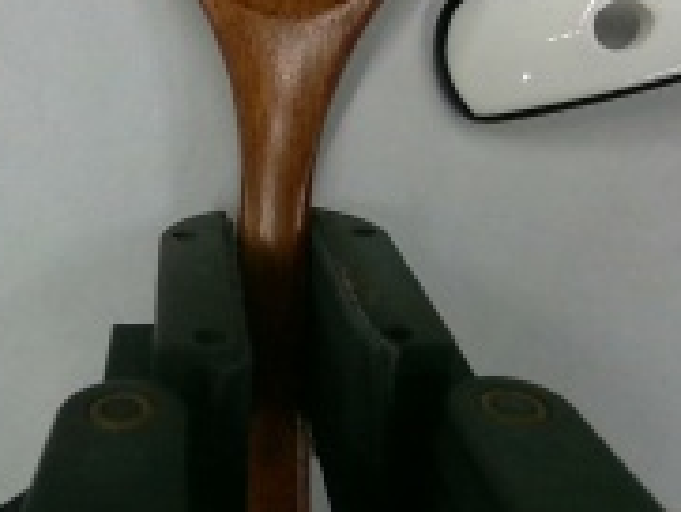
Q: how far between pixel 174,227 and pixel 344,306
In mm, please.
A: 34 mm
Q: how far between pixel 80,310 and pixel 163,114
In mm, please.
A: 28 mm
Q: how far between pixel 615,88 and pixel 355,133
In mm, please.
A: 31 mm
